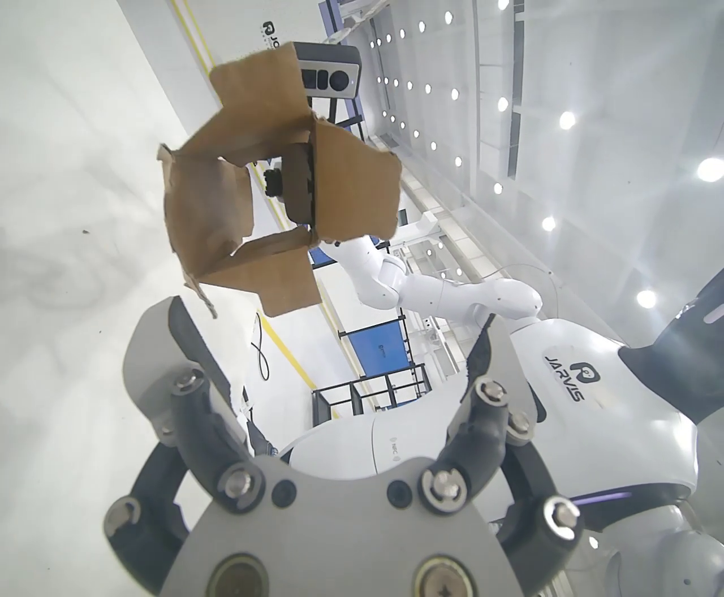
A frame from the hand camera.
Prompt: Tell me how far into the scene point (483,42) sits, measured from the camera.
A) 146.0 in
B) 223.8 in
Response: A) 146.0 in

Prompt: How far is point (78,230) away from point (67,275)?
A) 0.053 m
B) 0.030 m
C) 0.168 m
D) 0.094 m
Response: A) 0.053 m

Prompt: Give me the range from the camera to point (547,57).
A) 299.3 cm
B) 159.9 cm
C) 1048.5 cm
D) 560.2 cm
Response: A) 299.3 cm

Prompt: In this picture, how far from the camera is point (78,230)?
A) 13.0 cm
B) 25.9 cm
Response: B) 25.9 cm

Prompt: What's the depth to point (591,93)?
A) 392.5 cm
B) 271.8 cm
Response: B) 271.8 cm

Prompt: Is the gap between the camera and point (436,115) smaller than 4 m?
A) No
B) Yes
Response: A) No

